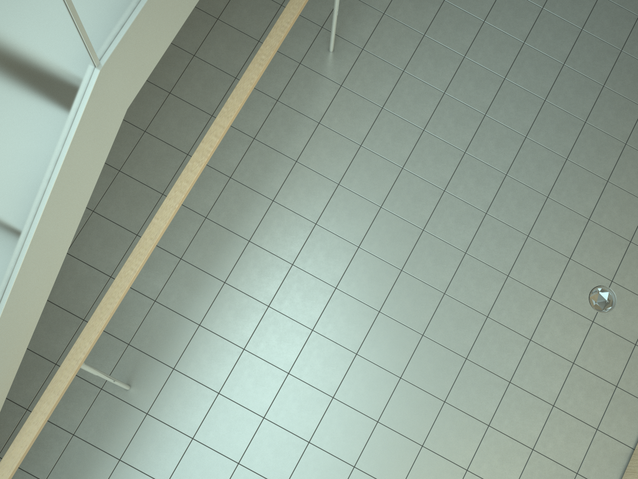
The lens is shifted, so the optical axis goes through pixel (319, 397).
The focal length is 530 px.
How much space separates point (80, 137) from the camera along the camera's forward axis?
6.15ft

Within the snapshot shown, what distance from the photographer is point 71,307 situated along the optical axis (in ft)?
10.9

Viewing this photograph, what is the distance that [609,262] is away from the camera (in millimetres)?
3608

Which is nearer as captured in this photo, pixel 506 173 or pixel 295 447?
pixel 295 447

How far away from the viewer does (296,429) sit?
333 cm

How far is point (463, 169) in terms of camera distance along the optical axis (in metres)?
3.63

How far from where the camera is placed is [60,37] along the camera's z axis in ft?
5.23

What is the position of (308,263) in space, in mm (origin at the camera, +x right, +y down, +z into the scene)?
(-67, -882, 3471)

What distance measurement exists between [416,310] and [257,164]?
144cm

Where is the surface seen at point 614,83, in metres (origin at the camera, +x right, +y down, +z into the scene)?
(2.11, -2.24, 3.78)

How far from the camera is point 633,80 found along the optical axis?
3.80 m

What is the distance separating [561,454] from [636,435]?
530 millimetres

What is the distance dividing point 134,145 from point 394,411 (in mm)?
2443

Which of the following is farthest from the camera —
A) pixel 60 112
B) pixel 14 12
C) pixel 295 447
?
pixel 295 447

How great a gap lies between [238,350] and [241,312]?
25cm

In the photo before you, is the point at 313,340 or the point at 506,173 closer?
the point at 313,340

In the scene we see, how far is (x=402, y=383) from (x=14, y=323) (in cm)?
220

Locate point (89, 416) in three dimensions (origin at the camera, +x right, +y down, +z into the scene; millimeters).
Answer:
(-1414, 112, 3260)

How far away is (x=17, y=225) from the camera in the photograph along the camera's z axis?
72.1 inches

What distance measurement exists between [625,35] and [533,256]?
1854mm

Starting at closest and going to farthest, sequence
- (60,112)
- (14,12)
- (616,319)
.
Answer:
(14,12)
(60,112)
(616,319)

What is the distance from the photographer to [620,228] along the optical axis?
3642 millimetres
